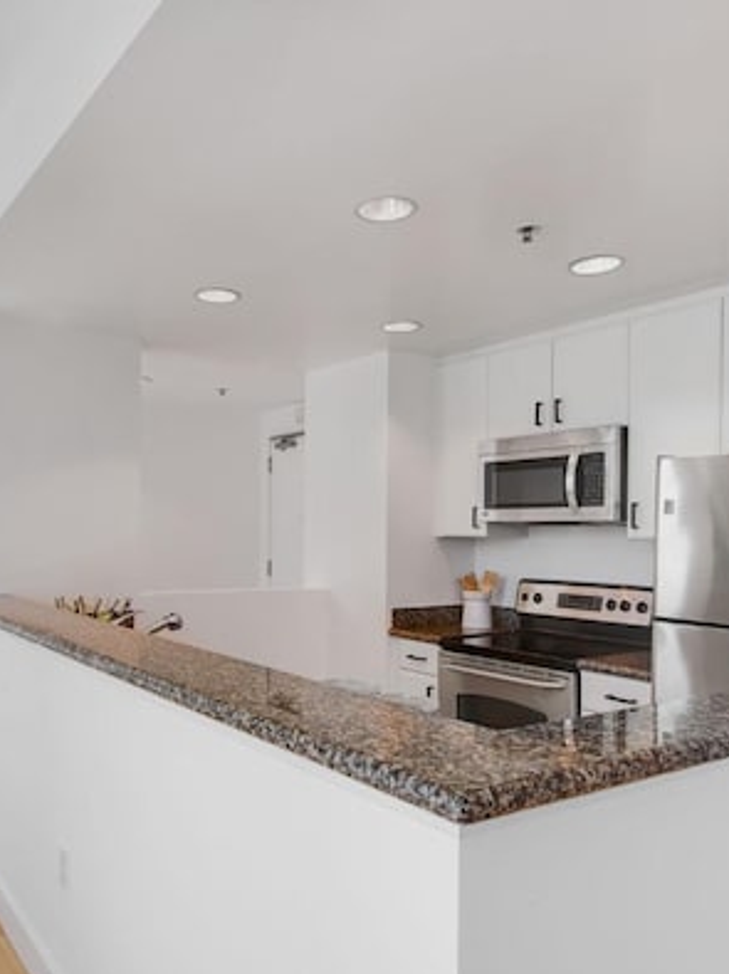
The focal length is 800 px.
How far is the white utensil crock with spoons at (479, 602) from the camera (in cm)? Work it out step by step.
Endpoints: (479, 572), (482, 634)
True size ≈ 30.7 cm
Apparent size = √((482 − 479)² + (634 − 572)²) = 62 px
Distance from the camera = focal length × true size / apparent size = 800 × 30.7 / 62 = 396.1 cm
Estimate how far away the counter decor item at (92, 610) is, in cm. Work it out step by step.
Endpoints: (54, 601), (136, 615)
True size ≈ 35.8 cm
Apparent size = √((136 − 54)² + (615 − 601)²) = 83 px
Distance from the camera = focal length × true size / apparent size = 800 × 35.8 / 83 = 345.1 cm
